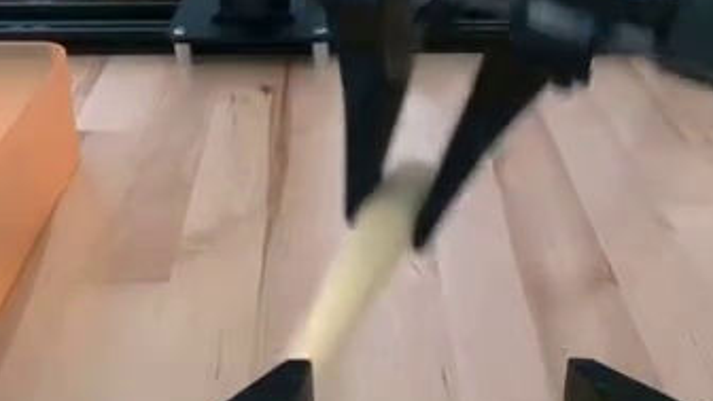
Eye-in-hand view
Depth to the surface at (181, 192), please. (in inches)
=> 16.1 inches.
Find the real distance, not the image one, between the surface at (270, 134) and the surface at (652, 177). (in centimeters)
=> 24.3 centimeters.
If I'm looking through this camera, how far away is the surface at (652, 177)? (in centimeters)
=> 42.0 centimeters.
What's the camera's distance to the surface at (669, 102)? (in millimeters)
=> 495 millimeters.
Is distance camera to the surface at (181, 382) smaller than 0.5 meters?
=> Yes.
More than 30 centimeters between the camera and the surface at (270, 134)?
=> Yes.
